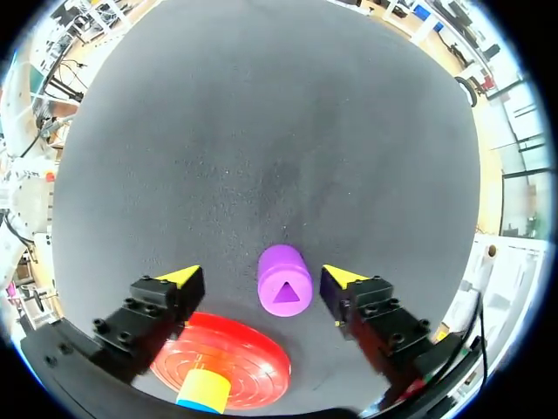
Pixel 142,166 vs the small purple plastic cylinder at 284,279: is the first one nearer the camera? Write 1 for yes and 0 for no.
0

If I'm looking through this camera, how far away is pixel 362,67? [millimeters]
139 millimeters.

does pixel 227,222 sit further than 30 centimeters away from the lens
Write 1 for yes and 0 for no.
0

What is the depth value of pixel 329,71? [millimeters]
140 millimeters.

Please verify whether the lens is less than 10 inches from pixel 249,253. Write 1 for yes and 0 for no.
1

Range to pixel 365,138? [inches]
5.5 inches.

